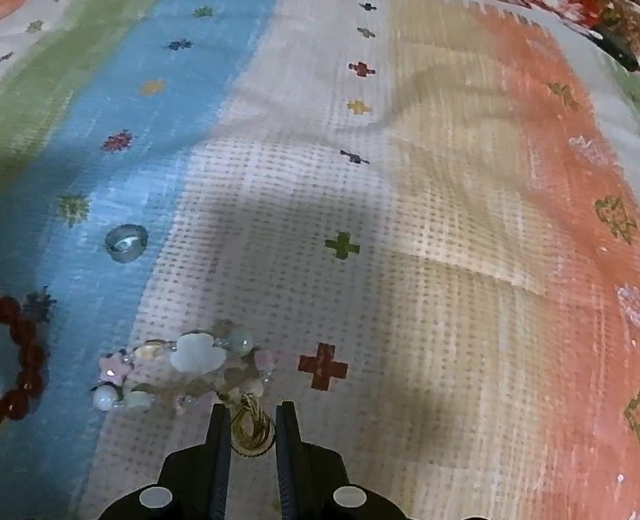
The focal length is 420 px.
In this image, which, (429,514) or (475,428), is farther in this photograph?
(475,428)

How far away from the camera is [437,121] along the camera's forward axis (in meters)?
0.255

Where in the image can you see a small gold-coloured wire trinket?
(252, 429)

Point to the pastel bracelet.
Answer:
[193,367]

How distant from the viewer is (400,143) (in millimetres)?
238

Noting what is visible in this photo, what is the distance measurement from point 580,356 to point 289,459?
0.566ft

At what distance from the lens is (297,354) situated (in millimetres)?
168

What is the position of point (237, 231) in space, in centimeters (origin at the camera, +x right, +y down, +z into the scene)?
(-3.9, -1.4, 19.6)

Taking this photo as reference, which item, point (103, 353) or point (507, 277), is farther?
point (507, 277)

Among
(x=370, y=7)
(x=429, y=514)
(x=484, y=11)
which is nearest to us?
(x=429, y=514)

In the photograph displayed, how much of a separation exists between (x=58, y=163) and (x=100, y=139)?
30mm

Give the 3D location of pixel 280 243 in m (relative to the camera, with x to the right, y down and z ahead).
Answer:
(-0.018, -0.008, 0.194)

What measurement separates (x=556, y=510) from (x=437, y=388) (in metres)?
0.087

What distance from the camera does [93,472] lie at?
0.133 meters

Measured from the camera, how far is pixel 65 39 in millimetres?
296

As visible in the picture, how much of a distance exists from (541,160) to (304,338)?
208 mm

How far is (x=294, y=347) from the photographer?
0.170 m

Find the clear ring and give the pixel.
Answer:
[126,241]

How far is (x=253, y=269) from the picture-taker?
18.6 cm

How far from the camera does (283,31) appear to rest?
0.306 m
